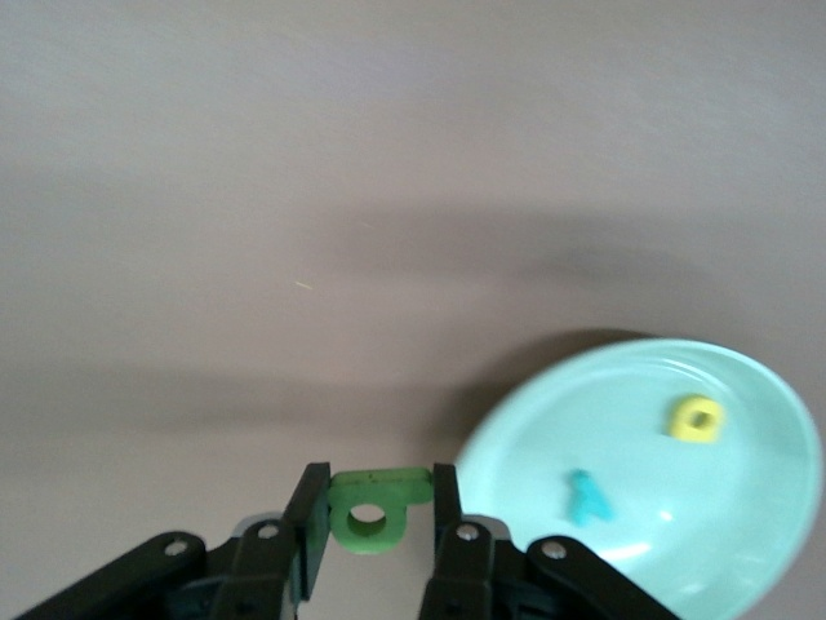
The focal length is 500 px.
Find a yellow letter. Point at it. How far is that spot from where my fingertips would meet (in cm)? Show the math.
Where the fingertips would meet: at (383, 493), depth ≈ 16.4 cm
Yellow letter: at (697, 419), depth ≈ 26.2 cm
Ahead = object depth − fingertip depth = 26.2 − 16.4 = 9.8 cm
Right of the fingertips ≈ 15.9 cm
Down from the fingertips ≈ -0.3 cm
Straight-line distance = √(ahead² + right² + down²) = √(9.8² + 15.9² + (-0.3)²) = 18.7 cm
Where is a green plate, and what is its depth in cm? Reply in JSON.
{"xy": [645, 465], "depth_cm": 27.2}
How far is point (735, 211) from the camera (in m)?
0.237
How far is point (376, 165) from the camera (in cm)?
21.6
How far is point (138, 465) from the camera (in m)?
0.250
